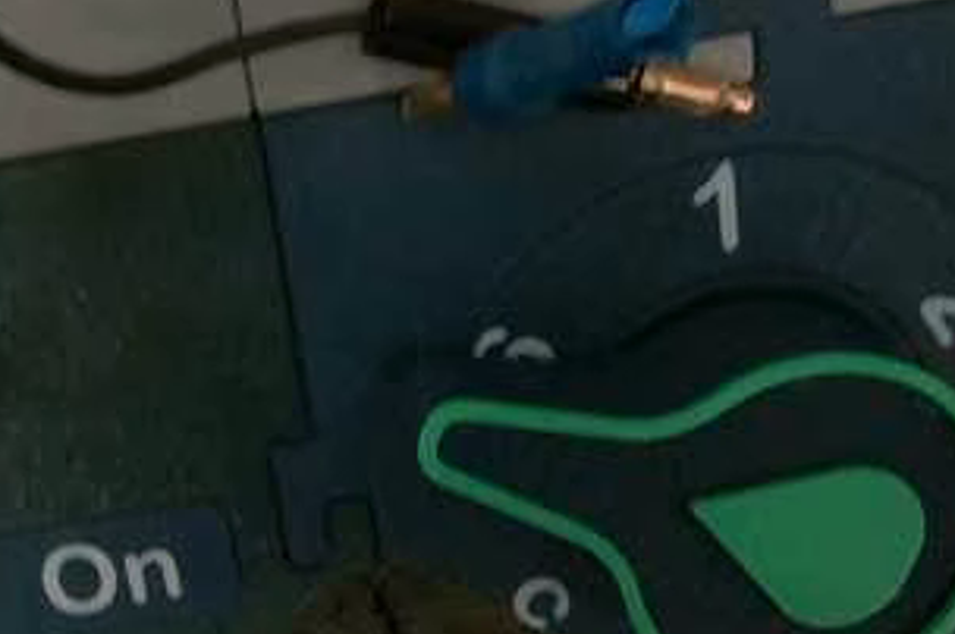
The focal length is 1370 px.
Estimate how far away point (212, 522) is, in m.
0.161
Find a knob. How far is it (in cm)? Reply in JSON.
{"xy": [771, 541], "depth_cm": 14.4}
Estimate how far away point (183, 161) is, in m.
0.146
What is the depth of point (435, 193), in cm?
15.0
